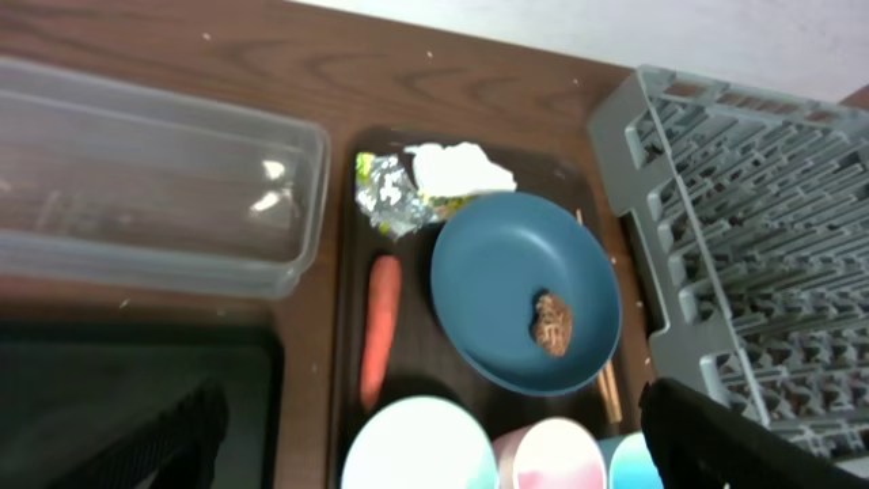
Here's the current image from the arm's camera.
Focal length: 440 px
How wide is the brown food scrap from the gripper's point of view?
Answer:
Width-wise, the brown food scrap comes in at 1.5 inches.
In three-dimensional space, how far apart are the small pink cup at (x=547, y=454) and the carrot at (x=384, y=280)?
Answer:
A string stretched from the small pink cup at (x=547, y=454) to the carrot at (x=384, y=280) would measure 7.8 inches.
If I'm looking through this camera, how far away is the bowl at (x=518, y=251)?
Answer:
From the viewpoint of this photo, the bowl at (x=518, y=251) is 19.1 inches away.
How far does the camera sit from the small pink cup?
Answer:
The distance from the camera to the small pink cup is 13.9 inches.
